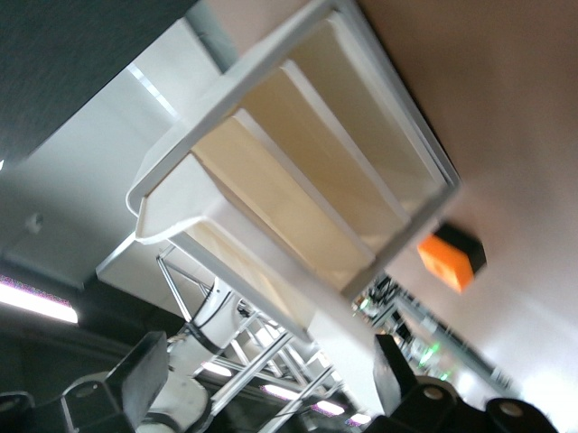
[request] camera to the drawer at column 297, row 188 distance pls
(A) 0.200m (B) 0.387m (C) 0.746m (D) 1.441m
[reply] B
[request] the spot at pixel column 281, row 307 further than 0.2m from cam
(A) No (B) Yes
[reply] B
[request] farther from camera: the spot at pixel column 115, row 373 or the spot at pixel column 164, row 197?
(A) the spot at pixel column 115, row 373 (B) the spot at pixel column 164, row 197
[reply] B
[request] camera to the spot at pixel column 347, row 25 distance pls
(A) 0.345m (B) 0.660m
[reply] A
[request] The spot at pixel column 511, row 313 vs the spot at pixel column 495, row 409: is the first one farther from the camera?
(A) No (B) Yes
[reply] B
[request] How far back from the lens is the spot at pixel column 393, row 419?
(A) 0.043m (B) 0.087m (C) 0.367m (D) 0.179m
[reply] B
[request] Checking: how far is the drawer at column 297, row 188 from the spot at pixel column 115, row 373?
(A) 0.067m (B) 0.291m (C) 0.139m
[reply] B
[request] how far between the spot at pixel column 511, row 313 and the spot at pixel column 393, row 419
(A) 1.033m (B) 0.485m (C) 0.707m (D) 0.332m
[reply] C
